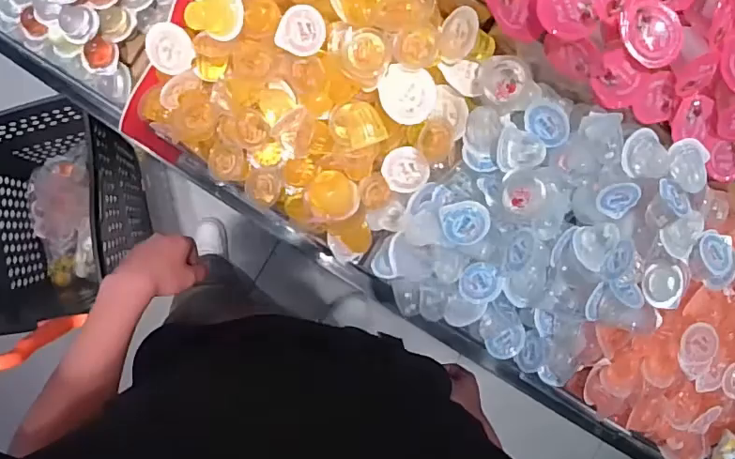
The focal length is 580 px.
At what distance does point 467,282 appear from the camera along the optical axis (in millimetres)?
612

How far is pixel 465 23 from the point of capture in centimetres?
51.2

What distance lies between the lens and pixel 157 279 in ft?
1.85

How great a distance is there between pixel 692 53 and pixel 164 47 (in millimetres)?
538

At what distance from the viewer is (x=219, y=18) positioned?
0.53 meters

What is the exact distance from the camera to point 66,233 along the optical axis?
1.33 metres

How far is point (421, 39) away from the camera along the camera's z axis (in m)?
0.51

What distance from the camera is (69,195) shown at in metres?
1.27

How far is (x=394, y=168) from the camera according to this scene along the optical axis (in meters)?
0.59

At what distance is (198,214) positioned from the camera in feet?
5.21

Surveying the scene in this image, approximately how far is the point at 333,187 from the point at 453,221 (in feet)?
0.42

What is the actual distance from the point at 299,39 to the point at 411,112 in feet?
0.41

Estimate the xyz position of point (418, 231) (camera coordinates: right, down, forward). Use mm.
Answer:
(54, 3, 605)

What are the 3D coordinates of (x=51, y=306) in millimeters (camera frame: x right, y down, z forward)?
(-815, 227, 1350)

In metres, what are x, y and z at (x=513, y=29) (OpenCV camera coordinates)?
(0.141, -0.172, 0.491)
